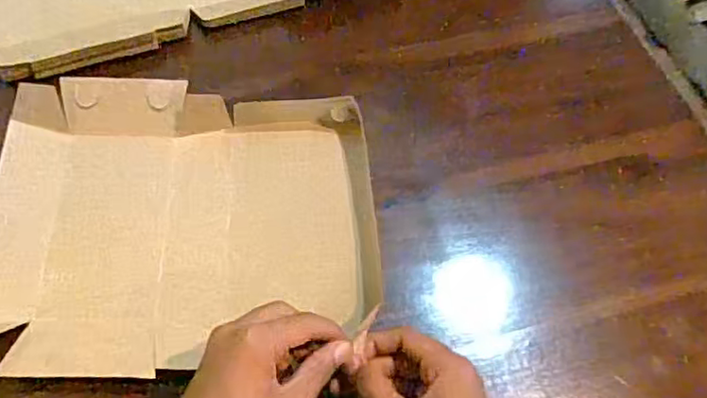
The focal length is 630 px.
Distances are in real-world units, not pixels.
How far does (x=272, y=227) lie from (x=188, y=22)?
0.731 ft

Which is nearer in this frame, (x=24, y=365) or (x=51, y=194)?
(x=24, y=365)

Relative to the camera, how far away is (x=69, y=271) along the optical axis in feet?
1.565

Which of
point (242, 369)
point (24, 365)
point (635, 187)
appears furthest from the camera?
point (635, 187)

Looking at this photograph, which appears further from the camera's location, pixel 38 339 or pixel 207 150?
pixel 207 150

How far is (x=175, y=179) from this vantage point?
523mm

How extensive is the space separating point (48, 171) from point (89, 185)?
0.035 meters

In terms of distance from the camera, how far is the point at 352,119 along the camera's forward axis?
519mm

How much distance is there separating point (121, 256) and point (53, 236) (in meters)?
0.056

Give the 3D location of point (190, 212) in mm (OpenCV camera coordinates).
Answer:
(-135, 11, 512)

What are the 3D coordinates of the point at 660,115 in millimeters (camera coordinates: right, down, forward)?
(227, -62, 480)

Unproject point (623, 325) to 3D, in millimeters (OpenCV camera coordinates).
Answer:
(201, 95, 485)

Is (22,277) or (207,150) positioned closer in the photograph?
(22,277)

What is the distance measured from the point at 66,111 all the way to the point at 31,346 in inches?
7.78

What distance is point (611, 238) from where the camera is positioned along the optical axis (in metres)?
0.498

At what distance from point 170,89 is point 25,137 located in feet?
0.414

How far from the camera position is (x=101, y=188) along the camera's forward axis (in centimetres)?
51.2

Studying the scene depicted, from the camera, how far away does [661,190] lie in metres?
0.469

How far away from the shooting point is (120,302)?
47.2 centimetres

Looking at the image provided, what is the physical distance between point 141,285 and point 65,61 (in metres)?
0.214

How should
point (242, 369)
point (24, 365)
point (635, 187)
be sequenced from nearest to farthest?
point (242, 369)
point (24, 365)
point (635, 187)

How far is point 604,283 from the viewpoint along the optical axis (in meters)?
0.499

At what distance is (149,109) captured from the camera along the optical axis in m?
0.530
